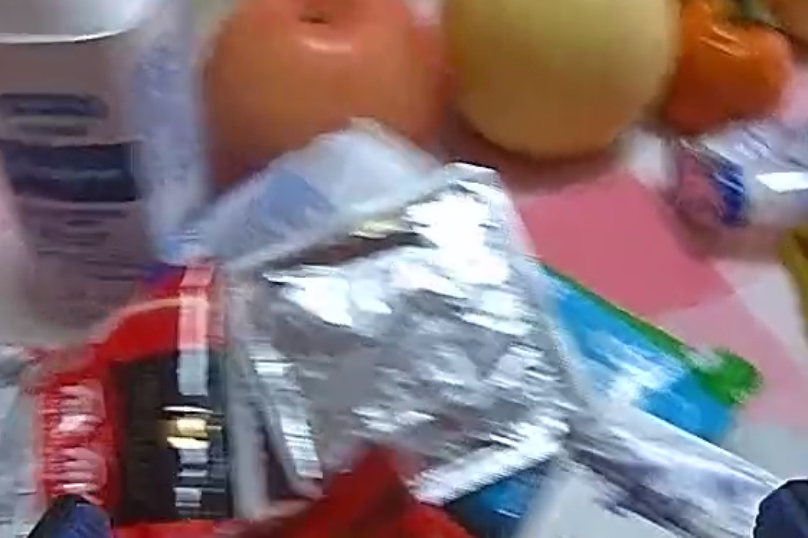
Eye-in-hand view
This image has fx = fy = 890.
Moving the white bottle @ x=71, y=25 toward the silver foil wrapper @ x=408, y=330: is that a move to the left or to the right in this view?
a: right
b: left
a: right

Which is it in the photo: is the white bottle up or down from the silver foil wrapper?
a: down
b: up
b: up

Is the silver foil wrapper too wide relative to a 20 centimetres gripper opening?
a: Yes
b: No
b: No

